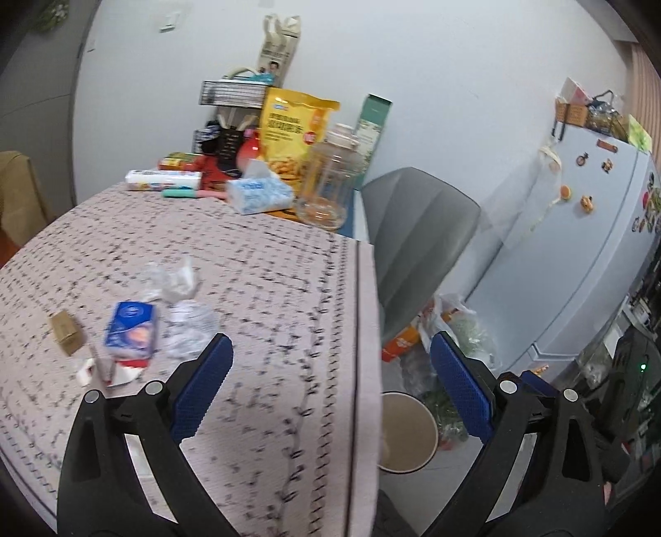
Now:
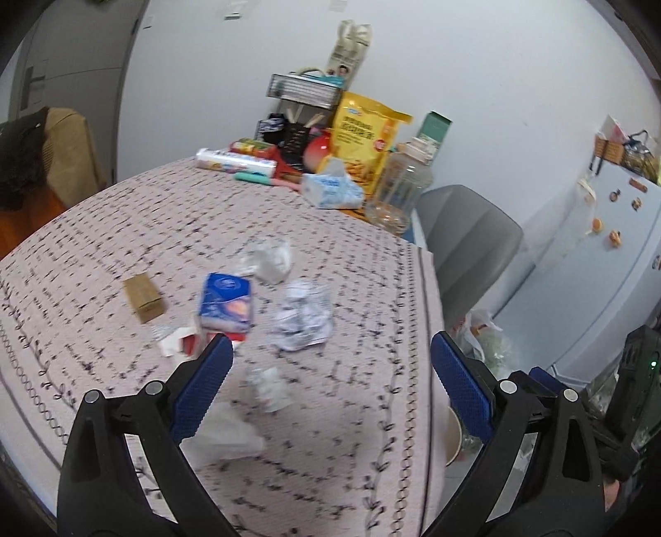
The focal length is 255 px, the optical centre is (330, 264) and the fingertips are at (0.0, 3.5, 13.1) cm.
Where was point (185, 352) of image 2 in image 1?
[94, 382]
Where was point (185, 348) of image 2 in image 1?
[93, 377]
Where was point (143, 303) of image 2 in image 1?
[63, 338]
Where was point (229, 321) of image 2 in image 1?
[129, 349]
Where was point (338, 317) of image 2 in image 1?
[244, 334]
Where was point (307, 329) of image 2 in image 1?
[188, 355]
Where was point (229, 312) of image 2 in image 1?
[129, 340]
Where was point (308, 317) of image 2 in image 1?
[191, 341]
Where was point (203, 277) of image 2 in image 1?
[115, 306]
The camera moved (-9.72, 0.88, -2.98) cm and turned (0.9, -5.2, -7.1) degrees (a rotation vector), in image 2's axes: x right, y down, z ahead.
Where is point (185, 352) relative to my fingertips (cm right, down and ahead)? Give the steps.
Same point in image 1: (94, 382)
Lens distortion: too large to triangulate
Estimated depth ≈ 19.7 cm
Right of the camera ≈ -13.3 cm
Down from the camera ≈ 8.1 cm
From the fingertips = (right, down, depth) − fingertips = (-13.3, 8.1, 19.7) − (0.0, 3.5, 13.1) = (-13.3, 4.6, 6.6) cm
If I closed now, would that point be between the fingertips? no
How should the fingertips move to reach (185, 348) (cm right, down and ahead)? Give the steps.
Same point in image 1: (93, 377)
Lens distortion: too large to triangulate
Estimated depth ≈ 19.4 cm
Right of the camera ≈ -13.0 cm
Down from the camera ≈ 7.6 cm
From the fingertips = (right, down, depth) − fingertips = (-13.0, 7.6, 19.4) − (0.0, 3.5, 13.1) = (-13.0, 4.1, 6.3) cm
If I closed now, would that point be between the fingertips? no
